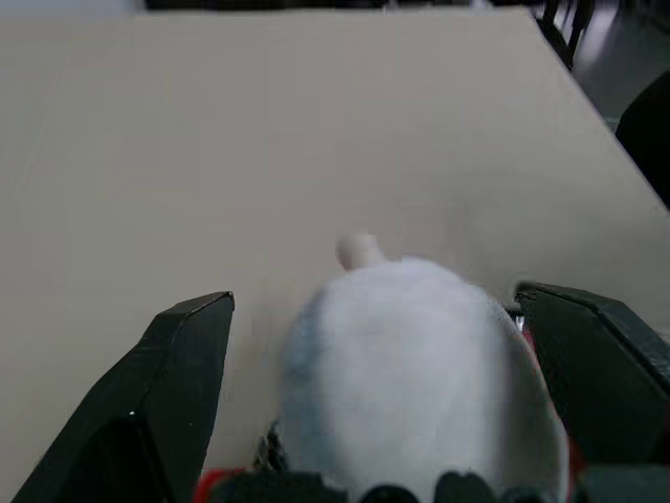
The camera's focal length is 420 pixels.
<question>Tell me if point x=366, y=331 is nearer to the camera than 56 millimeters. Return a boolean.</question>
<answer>false</answer>
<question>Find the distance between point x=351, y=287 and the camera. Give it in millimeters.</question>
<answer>99 millimeters</answer>
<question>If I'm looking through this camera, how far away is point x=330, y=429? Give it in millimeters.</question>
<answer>75 millimeters</answer>
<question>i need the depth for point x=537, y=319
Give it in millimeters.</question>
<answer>97 millimeters</answer>
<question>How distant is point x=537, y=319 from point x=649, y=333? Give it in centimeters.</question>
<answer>2.9 centimeters</answer>
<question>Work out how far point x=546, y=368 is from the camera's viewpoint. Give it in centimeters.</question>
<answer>9.1 centimeters</answer>
